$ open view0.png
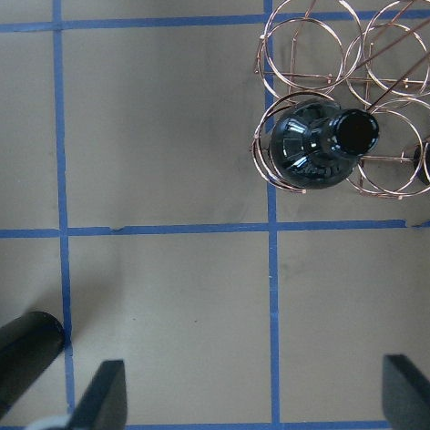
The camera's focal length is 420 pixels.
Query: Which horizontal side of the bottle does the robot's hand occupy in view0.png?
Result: left
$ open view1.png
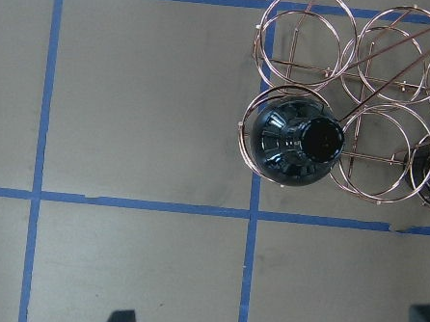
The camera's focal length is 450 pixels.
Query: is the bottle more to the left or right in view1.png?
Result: right
